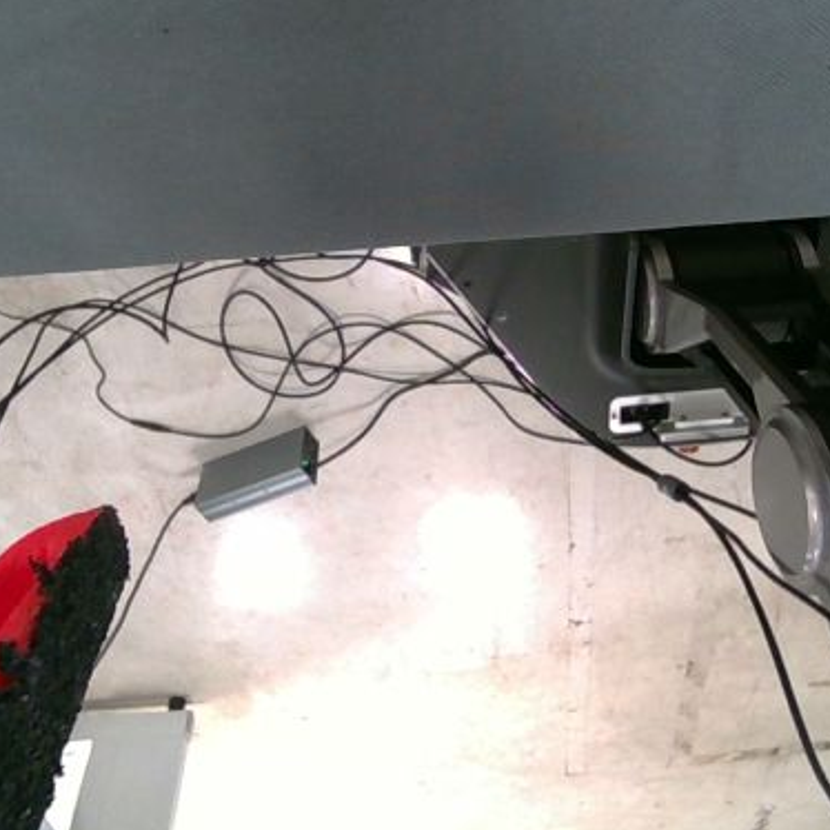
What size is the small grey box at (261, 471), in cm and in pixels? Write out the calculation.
Real span ≈ 22.0 cm
Edge pixels: (195, 495), (318, 451)
Apparent span = √((318 − 195)² + (495 − 451)²) = 131 px
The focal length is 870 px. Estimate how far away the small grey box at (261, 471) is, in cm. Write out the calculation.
Depth = focal length × real span / apparent span = 870 × 22.0 / 131 = 146.1 cm
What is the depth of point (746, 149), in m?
0.22
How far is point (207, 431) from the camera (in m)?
1.44
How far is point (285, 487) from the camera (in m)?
1.40
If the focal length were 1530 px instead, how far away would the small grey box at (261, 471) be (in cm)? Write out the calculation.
Depth = focal length × real span / apparent span = 1530 × 22.0 / 131 = 256.9 cm
